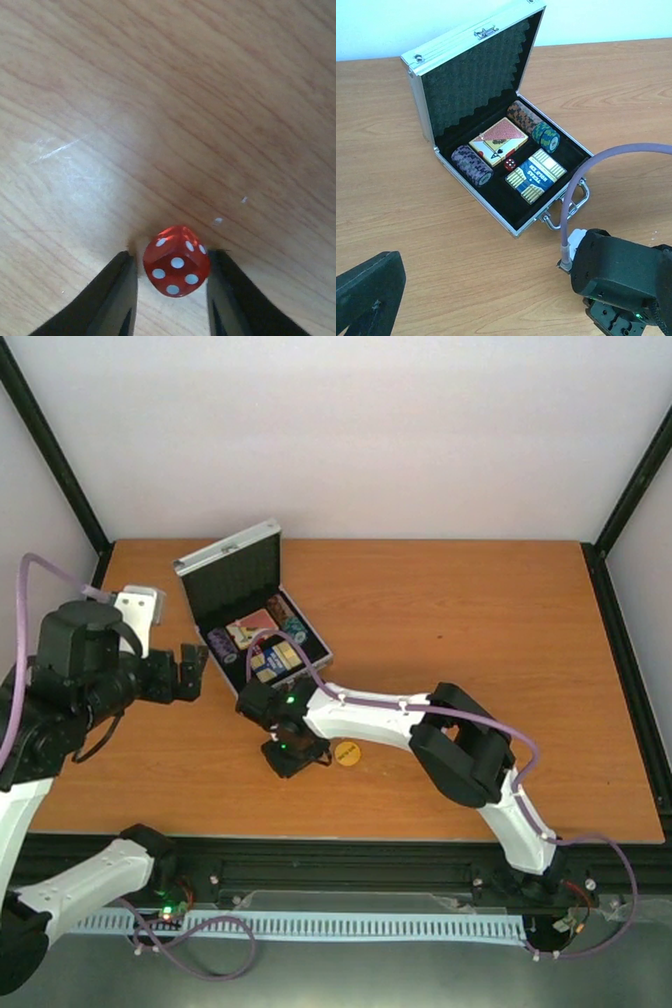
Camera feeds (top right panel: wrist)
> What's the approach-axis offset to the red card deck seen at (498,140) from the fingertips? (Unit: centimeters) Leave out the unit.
41.0
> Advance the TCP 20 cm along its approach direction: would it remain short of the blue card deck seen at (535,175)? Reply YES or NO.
YES
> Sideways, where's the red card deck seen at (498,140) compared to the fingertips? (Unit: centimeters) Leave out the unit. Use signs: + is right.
-5.6
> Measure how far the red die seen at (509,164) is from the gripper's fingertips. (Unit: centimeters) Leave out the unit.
40.0
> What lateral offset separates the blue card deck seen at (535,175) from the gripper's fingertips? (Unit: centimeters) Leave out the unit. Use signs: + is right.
1.0
